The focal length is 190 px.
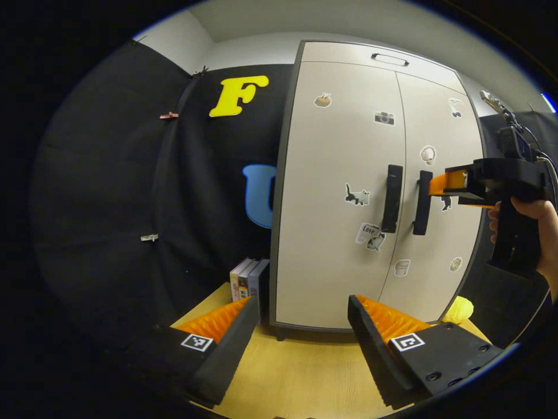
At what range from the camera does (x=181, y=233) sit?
33.73 inches

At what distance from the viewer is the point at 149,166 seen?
0.707 metres

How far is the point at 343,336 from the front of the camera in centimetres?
47.9

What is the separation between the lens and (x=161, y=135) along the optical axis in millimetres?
724

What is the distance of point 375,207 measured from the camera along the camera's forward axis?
1.086 ft

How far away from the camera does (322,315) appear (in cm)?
39.0

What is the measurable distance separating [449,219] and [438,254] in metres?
0.095

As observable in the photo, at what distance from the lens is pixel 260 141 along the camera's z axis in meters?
0.778

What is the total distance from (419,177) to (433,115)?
0.207 meters

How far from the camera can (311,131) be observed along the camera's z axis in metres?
0.347

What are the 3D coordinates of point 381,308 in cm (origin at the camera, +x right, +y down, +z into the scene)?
(7.0, 8.1, 10.0)

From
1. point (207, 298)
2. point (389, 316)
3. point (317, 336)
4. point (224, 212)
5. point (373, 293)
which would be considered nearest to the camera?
point (389, 316)

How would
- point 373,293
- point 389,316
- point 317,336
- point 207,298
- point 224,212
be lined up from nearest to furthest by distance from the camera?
point 389,316, point 373,293, point 317,336, point 207,298, point 224,212

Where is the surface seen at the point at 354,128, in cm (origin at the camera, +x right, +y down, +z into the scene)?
(14.9, -19.0, 32.6)

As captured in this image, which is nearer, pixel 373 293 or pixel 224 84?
pixel 373 293

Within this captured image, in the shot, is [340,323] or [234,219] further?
[234,219]

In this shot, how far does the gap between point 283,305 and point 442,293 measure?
423 millimetres

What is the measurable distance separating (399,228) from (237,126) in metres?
0.811

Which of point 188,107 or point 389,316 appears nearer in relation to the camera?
point 389,316

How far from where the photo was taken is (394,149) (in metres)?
0.309

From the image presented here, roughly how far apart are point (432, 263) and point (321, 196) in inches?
12.58

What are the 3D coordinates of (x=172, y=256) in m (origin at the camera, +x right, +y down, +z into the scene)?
(-0.586, 0.282, 0.861)

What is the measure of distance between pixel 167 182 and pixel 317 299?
86.5 centimetres
